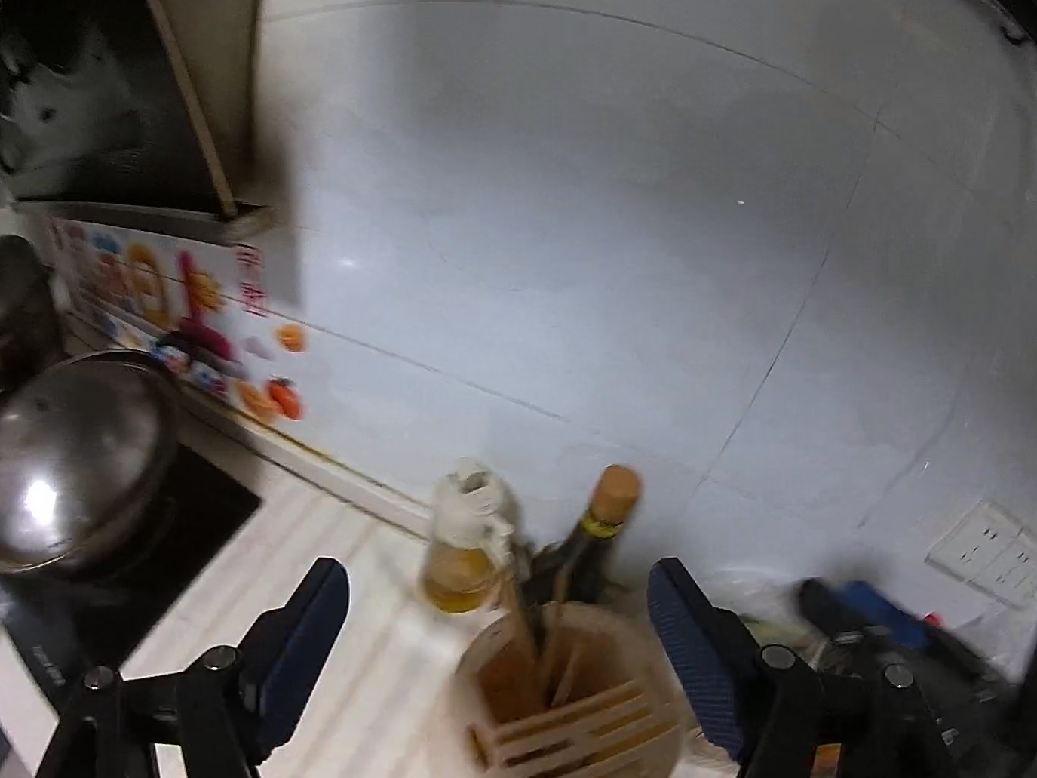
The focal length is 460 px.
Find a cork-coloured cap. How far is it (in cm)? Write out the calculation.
Position in the image: (618, 488)
Opposite edges: (601, 522), (629, 467)
Apparent size = sqrt((629 - 601)^2 + (522 - 467)^2) = 62 px
Actual size: about 4.6 cm
Distance = focal length * actual size / apparent size = 460 * 4.6 / 62 = 34.1 cm
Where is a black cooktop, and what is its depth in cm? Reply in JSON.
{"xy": [115, 601], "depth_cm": 37.2}
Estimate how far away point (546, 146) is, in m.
0.25
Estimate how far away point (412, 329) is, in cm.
38.1
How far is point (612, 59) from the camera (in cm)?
19.8
